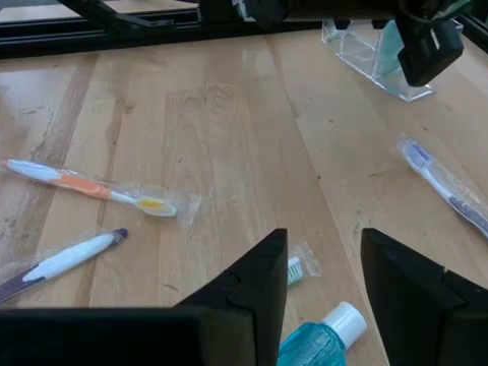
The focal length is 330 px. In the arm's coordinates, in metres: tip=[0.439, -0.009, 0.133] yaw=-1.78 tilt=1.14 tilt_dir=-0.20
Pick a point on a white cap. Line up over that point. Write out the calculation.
White cap: at (346, 320)
Spot straight below the gripper: (316, 354)
Gap right in the picture: about 0.019 m
Gap up in the picture: about 0.018 m
Picture right, in the arm's axes = (cos(yaw), sin(yaw)) = (cos(-1.78), sin(-1.78)) = (-0.208, -0.978)
Picture up, in the arm's axes = (-sin(yaw), cos(yaw)) = (0.978, -0.208)
Move = gap right * picture right + gap up * picture up = 0.019 * (-0.208, -0.978) + 0.018 * (0.978, -0.208) = (0.014, -0.022) m
Goal = tip + move = (0.439, -0.009) + (0.014, -0.022) = (0.453, -0.031) m
Distance to move = sqrt(0.014^2 + (-0.022)^2) = 0.026 m
Lined up before the move (within 0.02 m)? 0.026 >= 0.02, so no
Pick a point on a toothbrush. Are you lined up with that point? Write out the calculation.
Toothbrush: at (63, 178)
Spot straight below the gripper: (316, 354)
Gap right in the picture: about -0.219 m
Gap up in the picture: about 0.146 m
Picture right, in the arm's axes = (cos(yaw), sin(yaw)) = (cos(-1.78), sin(-1.78)) = (-0.208, -0.978)
Picture up, in the arm's axes = (-sin(yaw), cos(yaw)) = (0.978, -0.208)
Move = gap right * picture right + gap up * picture up = -0.219 * (-0.208, -0.978) + 0.146 * (0.978, -0.208) = (0.188, 0.184) m
Goal = tip + move = (0.439, -0.009) + (0.188, 0.184) = (0.627, 0.175) m
Distance to move = sqrt(0.188^2 + 0.184^2) = 0.263 m
Lined up (within 0.02 m)? 0.263 >= 0.02, so no
